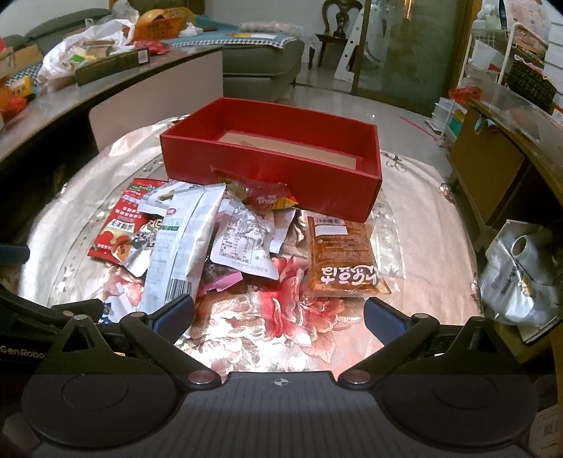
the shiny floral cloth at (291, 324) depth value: 227 millimeters
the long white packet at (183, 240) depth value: 216 millimeters
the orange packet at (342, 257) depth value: 247 millimeters
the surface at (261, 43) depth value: 750 millimeters
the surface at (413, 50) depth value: 1322 millimeters
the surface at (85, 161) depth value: 376 millimeters
